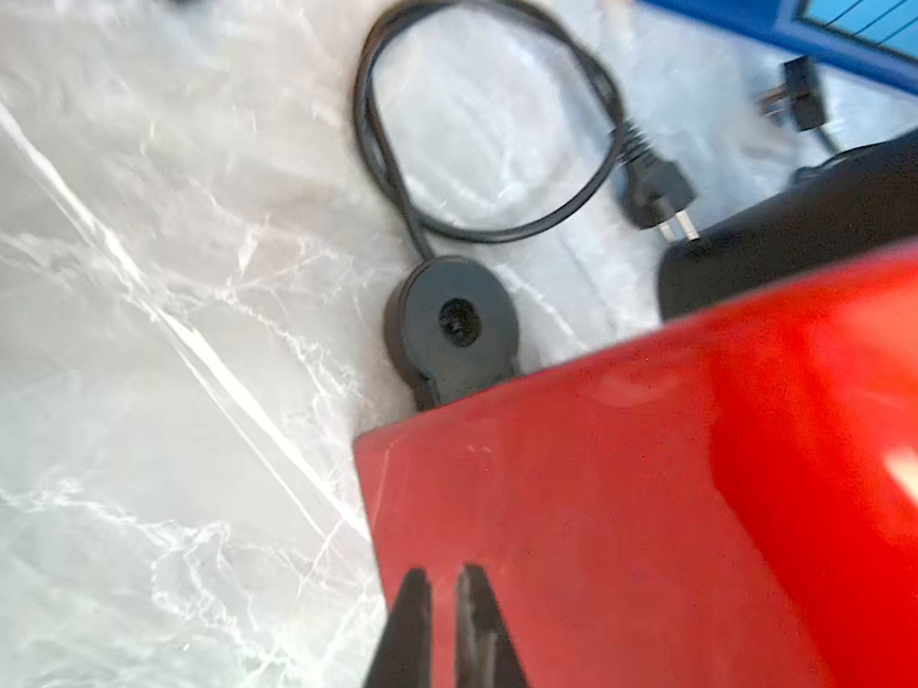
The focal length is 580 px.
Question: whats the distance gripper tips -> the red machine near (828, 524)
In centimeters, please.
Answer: 6.1

